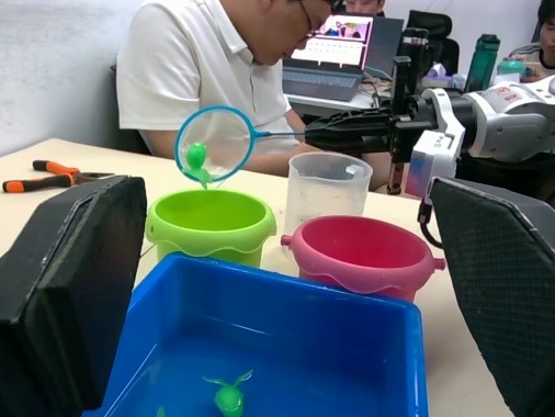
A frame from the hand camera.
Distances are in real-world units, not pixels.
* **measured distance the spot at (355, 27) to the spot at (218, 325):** 139.0 centimetres
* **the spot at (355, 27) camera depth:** 149.0 centimetres
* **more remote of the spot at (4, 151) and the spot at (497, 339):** The spot at (4, 151)
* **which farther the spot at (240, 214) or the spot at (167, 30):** The spot at (167, 30)
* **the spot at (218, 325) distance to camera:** 34.2 centimetres
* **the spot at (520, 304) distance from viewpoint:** 6.9 centimetres
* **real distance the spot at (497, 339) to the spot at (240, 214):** 35.7 centimetres
